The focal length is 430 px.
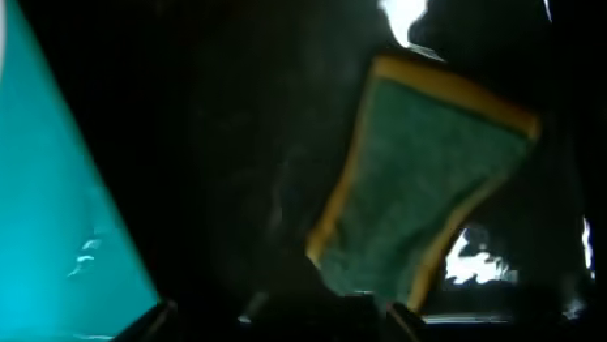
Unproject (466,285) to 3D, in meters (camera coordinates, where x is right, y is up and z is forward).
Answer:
(0.070, -0.049, 0.186)

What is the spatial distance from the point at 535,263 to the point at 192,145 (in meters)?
0.157

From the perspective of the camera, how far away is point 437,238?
0.525 ft

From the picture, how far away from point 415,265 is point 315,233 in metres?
0.051

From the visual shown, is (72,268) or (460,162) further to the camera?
(72,268)

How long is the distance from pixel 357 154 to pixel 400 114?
2.3cm

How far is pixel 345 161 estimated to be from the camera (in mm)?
182

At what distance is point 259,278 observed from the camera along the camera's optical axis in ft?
0.731

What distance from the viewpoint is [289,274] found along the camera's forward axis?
216mm

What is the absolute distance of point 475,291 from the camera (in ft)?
0.608

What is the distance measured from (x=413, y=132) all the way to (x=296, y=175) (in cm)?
6.4

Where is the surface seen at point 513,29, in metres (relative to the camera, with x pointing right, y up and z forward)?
(0.070, 0.047, 0.145)

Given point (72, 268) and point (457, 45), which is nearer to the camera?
point (457, 45)

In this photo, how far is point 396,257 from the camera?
0.544 ft

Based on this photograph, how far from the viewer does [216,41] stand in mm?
180

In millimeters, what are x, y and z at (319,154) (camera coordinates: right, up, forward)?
(7, 7, 185)

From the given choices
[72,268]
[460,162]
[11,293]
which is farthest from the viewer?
[11,293]

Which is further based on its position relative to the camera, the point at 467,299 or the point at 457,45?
the point at 467,299

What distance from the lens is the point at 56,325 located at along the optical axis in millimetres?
315

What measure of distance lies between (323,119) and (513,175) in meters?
0.076

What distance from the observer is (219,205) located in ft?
0.698

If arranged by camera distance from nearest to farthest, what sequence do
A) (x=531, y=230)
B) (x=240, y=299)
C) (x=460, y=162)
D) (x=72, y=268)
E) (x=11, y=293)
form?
(x=460, y=162)
(x=531, y=230)
(x=240, y=299)
(x=72, y=268)
(x=11, y=293)

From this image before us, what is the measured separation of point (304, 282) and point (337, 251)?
49mm
